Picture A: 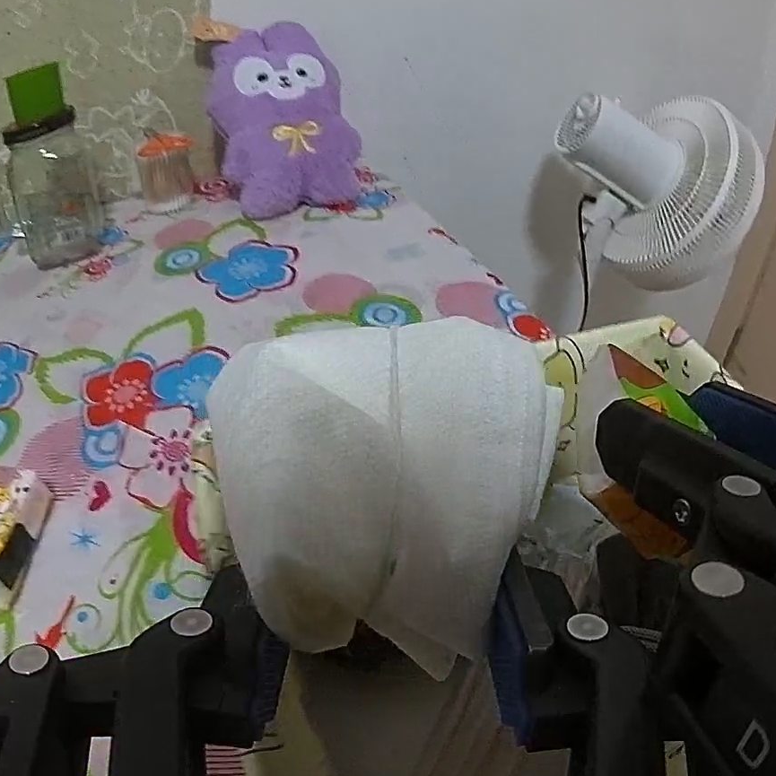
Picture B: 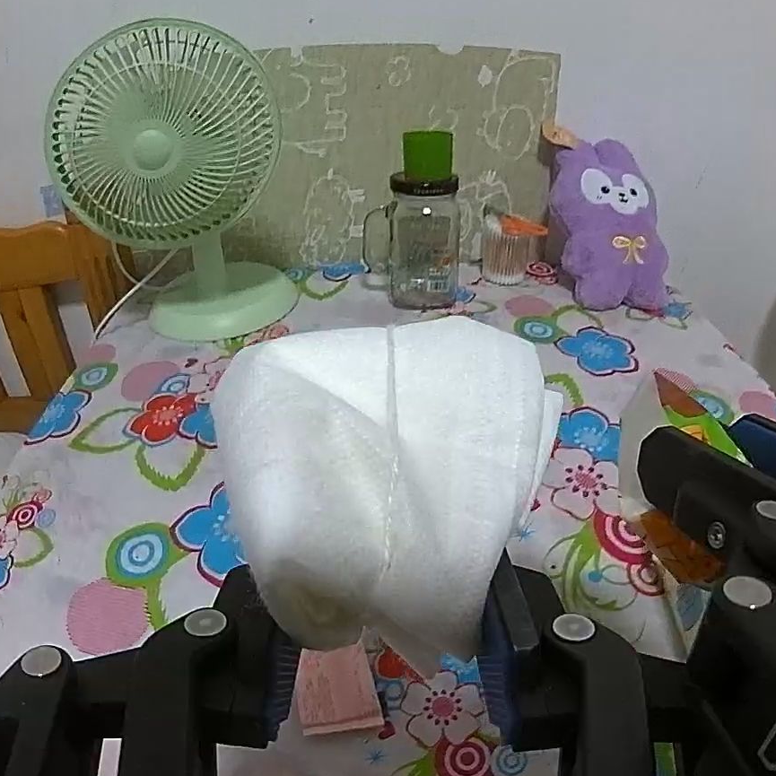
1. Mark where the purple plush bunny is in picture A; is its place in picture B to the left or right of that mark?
Right
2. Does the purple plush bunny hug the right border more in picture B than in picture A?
Yes
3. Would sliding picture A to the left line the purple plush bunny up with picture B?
No
